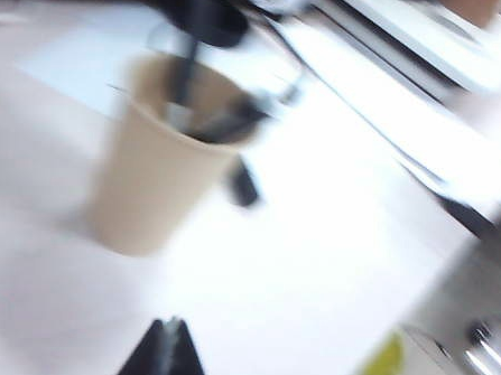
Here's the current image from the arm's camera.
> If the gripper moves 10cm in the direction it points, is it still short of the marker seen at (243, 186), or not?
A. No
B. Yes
B. Yes
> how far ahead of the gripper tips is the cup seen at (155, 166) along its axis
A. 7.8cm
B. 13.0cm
B. 13.0cm
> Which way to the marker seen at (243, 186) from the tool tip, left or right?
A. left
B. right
B. right
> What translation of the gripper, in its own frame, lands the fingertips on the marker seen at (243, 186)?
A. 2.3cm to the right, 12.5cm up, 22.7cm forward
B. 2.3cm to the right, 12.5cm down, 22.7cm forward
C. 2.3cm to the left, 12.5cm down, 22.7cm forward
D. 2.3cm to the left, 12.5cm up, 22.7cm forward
B. 2.3cm to the right, 12.5cm down, 22.7cm forward
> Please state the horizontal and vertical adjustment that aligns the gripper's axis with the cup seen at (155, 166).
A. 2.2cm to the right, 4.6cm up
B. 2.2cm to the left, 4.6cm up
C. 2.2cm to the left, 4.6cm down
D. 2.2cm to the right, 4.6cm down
C. 2.2cm to the left, 4.6cm down
